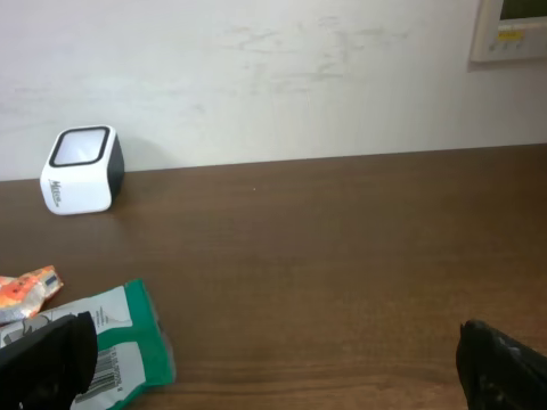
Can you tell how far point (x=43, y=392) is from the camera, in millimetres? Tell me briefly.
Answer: Looks like 80 mm.
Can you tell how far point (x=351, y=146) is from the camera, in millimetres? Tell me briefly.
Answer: Looks like 621 mm.
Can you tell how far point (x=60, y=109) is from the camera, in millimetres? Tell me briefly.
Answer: Looks like 574 mm.
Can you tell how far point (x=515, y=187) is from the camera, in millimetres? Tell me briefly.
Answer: Looks like 508 mm.
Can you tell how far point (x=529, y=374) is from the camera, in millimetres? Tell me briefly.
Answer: Looks like 70 mm.
